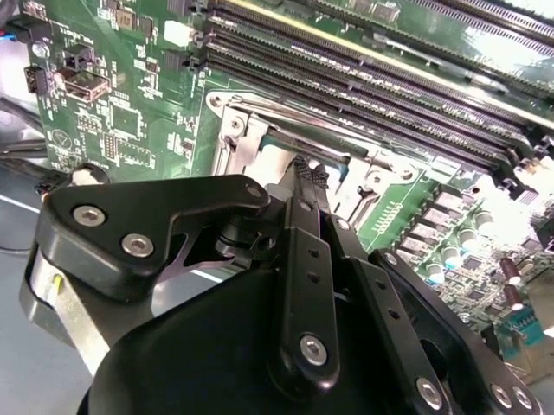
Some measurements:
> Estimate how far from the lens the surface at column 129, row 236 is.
7.3 cm
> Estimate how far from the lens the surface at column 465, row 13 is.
10.7 cm
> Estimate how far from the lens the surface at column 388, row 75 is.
13.2 cm
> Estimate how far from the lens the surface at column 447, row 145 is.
14.2 cm
